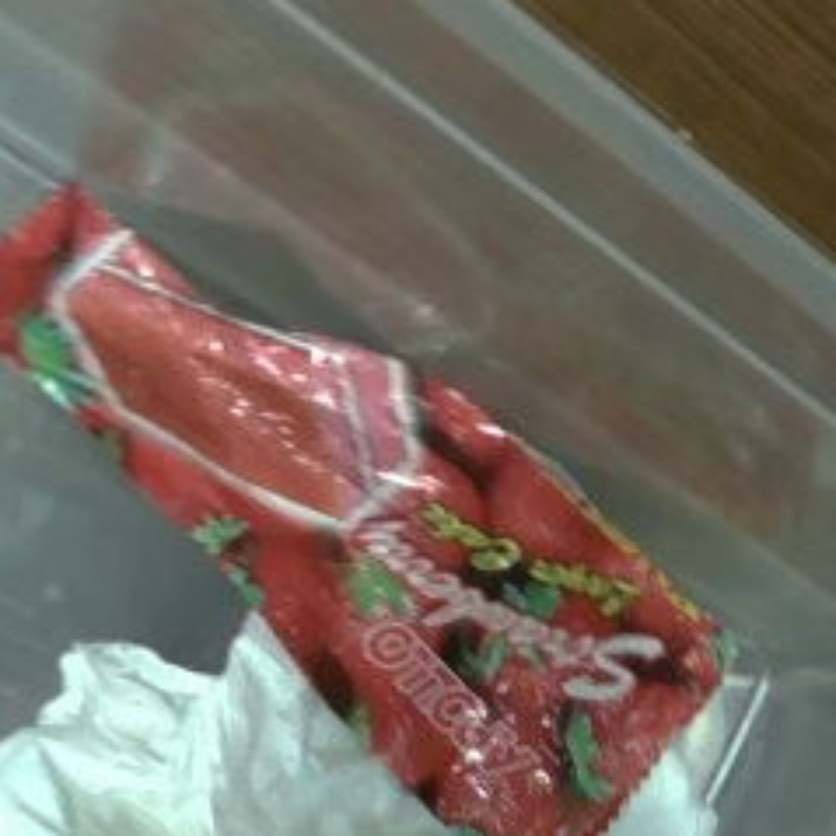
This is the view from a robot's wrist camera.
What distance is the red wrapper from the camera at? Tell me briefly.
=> The red wrapper is at a depth of 18.6 cm.
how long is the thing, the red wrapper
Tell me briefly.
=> The overall length of the red wrapper works out to 13.5 cm.
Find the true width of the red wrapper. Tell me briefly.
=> The real width of the red wrapper is roughly 4.7 cm.
